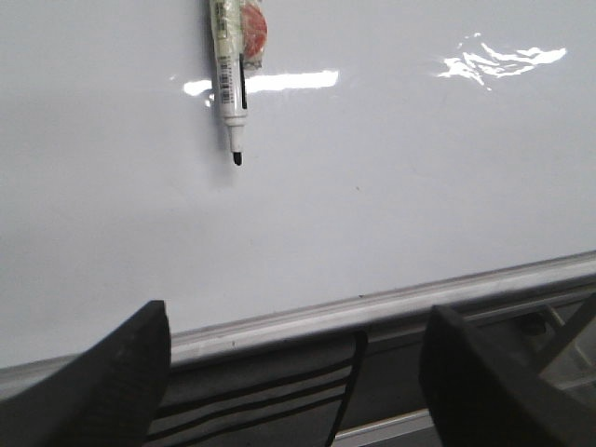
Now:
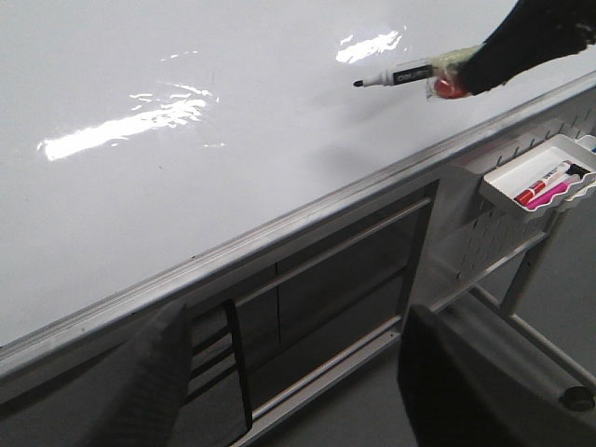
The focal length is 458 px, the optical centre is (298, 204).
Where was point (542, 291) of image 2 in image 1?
out of view
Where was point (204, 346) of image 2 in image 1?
[322, 372]
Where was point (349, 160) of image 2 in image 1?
[567, 230]
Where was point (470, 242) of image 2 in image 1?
out of view
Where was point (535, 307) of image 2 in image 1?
out of view
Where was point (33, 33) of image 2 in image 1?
[279, 10]
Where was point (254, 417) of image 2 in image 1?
[335, 439]
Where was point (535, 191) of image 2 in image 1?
out of view
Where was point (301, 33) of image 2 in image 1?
[566, 66]
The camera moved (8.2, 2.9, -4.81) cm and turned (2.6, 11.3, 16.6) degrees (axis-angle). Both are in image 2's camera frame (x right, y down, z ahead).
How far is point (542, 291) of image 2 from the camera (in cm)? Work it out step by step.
In image 1: out of view, so can't triangulate
Depth: about 137.8 cm
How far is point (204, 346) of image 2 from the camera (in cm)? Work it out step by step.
In image 1: (322, 372)
Lens distortion: small
Corrected for the turn = (322, 372) rotated by (-2.6, -11.3, -16.6) degrees = (283, 394)
Disparity in x = 283 - 204 = 79 px
Pixels from centre = 283 - 298 = -15 px
Depth = (focal length * move right - pixels from centre * move ahead) / disparity = (458 * 8.2 - (-15) * (-4.81)) / 79 = (3755.6 - 72.15) / 79 = 3683.45 / 79 = 46.6 cm
